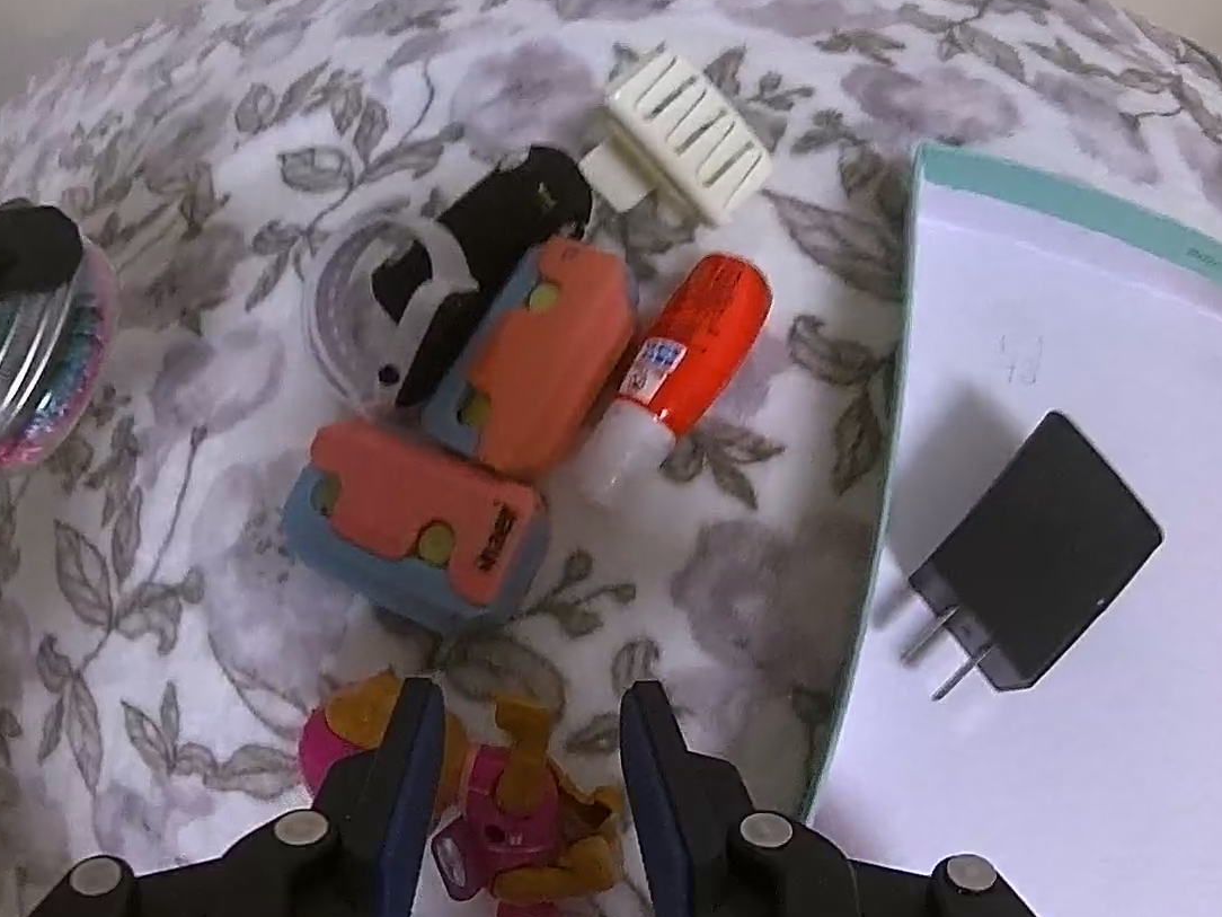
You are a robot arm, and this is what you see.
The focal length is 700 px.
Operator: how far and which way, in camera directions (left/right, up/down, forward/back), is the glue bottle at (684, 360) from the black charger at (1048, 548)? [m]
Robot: 0.073 m to the left; 0.046 m up; 0.048 m forward
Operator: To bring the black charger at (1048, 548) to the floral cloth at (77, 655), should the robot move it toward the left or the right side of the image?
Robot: left
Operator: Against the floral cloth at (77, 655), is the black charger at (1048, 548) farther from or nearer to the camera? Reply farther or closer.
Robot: closer
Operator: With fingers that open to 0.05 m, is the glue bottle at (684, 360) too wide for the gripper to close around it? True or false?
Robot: false
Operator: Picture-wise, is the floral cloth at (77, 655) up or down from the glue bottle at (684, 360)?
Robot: down
